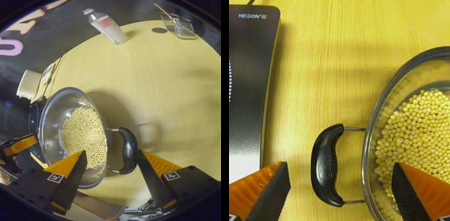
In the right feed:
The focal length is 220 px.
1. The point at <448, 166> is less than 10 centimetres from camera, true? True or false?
false
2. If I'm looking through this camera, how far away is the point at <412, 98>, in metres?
around 0.256 metres
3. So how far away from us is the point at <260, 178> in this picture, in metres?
around 0.123 metres
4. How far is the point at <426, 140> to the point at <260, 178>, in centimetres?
around 19.8 centimetres
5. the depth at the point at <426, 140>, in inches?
around 9.7 inches
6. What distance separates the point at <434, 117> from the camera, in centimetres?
around 25.5 centimetres
